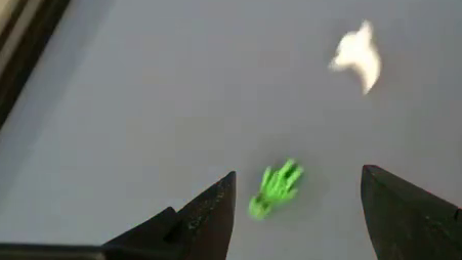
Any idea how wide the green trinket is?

0.018 meters

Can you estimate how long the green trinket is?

0.035 meters

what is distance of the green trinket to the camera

0.176 meters

